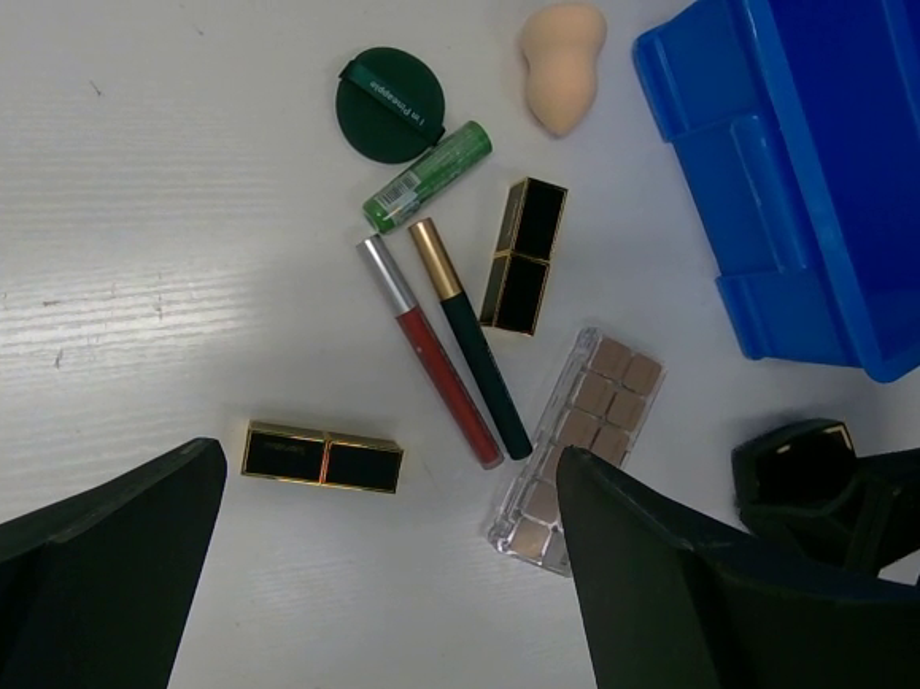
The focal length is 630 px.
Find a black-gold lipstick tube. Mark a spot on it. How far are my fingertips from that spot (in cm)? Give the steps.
Where the fingertips would meet: at (386, 456), depth ≈ 14.9 cm
Black-gold lipstick tube: at (431, 246), depth ≈ 30.0 cm
Forward = object depth - fingertip depth = 30.0 - 14.9 = 15.1 cm
Right of the fingertips ≈ 1.6 cm
Down from the fingertips ≈ -8.4 cm
Straight-line distance = √(forward² + right² + down²) = √(15.1² + 1.6² + (-8.4)²) = 17.4 cm
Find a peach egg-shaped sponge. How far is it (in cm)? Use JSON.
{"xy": [564, 35], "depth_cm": 28.1}
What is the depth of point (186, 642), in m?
0.307
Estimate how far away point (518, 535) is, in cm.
33.4
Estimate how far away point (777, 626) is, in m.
0.061
